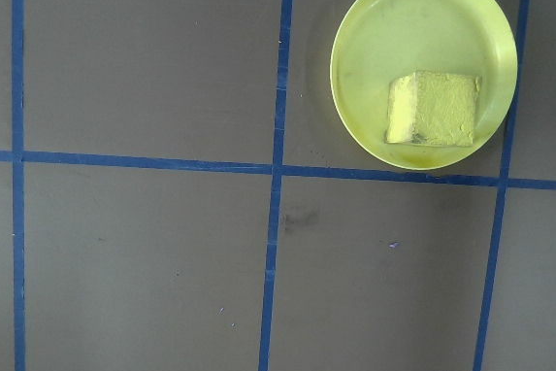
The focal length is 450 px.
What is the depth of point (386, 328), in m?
0.48
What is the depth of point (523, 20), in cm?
44.4
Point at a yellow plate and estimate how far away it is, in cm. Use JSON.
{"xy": [396, 32], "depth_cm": 43.1}
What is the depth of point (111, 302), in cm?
44.7
